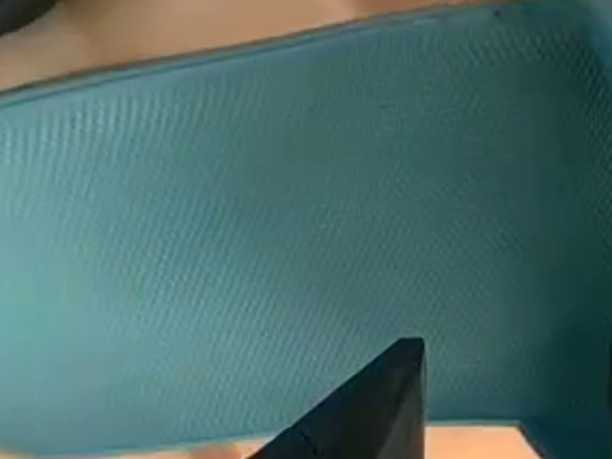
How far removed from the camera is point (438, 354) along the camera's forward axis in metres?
0.15

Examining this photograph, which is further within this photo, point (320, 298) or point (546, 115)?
point (320, 298)

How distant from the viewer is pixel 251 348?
15.6cm

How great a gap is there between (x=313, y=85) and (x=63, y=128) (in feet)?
0.16

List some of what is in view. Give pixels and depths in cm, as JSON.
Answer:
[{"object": "green slide", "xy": [408, 203], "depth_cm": 13.8}]

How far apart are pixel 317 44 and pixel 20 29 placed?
66 mm

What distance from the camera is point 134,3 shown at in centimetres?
15.7

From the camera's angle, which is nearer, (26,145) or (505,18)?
(505,18)

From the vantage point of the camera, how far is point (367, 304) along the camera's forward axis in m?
0.15

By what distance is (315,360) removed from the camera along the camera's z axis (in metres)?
0.15

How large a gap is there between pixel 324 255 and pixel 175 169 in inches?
1.30

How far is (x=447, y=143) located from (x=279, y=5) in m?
0.05

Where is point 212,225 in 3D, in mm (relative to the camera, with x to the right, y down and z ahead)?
(-18, -1, 147)

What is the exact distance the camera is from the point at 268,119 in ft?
0.45

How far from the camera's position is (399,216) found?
139 mm

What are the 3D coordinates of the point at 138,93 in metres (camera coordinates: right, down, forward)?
(-0.030, -0.025, 0.140)

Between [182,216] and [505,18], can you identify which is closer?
[505,18]

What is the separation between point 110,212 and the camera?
0.15 m
